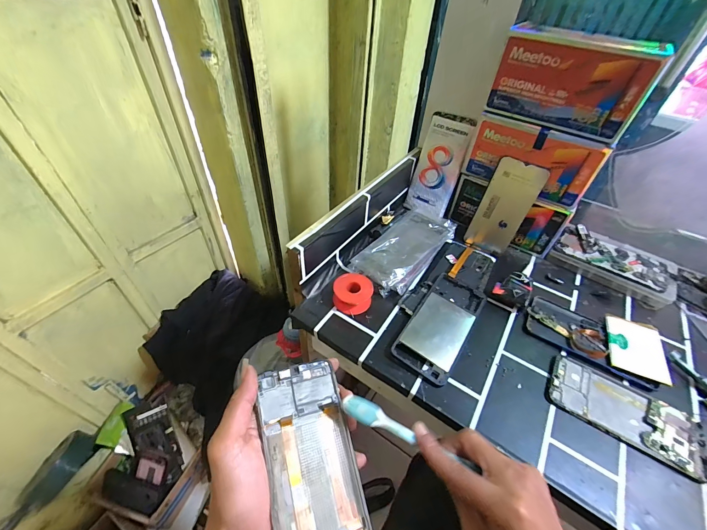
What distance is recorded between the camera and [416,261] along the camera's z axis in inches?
18.46

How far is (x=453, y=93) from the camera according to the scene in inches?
19.46

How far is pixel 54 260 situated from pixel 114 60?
0.430m

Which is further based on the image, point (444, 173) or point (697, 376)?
point (444, 173)

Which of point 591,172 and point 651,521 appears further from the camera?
point 591,172

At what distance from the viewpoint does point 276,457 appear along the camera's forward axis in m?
0.237

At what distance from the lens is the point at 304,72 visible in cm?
77.9

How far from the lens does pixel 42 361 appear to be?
2.405 ft

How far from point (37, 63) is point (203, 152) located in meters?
0.315

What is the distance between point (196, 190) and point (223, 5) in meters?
0.446

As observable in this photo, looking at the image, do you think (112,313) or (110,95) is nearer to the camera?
(110,95)

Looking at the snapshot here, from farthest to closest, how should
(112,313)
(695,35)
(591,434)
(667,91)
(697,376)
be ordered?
1. (112,313)
2. (667,91)
3. (695,35)
4. (697,376)
5. (591,434)

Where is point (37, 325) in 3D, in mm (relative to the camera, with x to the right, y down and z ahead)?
(-711, 136, 698)

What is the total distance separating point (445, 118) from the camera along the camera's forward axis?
20.31 inches

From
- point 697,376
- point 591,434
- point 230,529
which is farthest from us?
point 697,376

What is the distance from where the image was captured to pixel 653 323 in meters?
0.423

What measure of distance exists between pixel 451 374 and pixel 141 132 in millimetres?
805

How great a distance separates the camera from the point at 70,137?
1.971ft

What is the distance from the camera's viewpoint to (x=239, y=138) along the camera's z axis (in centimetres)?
71.7

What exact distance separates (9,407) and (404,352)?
95.5cm

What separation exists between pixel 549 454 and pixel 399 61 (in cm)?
83.8

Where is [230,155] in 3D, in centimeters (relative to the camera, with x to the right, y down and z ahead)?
(-28.8, -25.8, 72.6)

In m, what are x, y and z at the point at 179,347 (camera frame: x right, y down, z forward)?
(-0.527, 0.251, 0.942)
